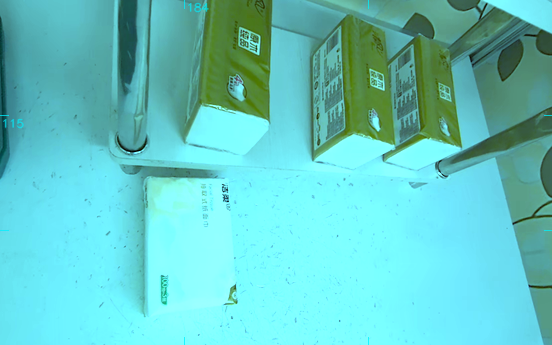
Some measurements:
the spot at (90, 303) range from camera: 34.9 cm
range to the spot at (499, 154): 44.0 cm
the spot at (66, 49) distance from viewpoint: 42.4 cm
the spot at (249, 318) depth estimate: 40.2 cm
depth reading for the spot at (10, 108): 38.1 cm
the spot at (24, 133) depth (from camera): 37.8 cm
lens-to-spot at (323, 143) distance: 40.6 cm
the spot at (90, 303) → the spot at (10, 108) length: 21.1 cm
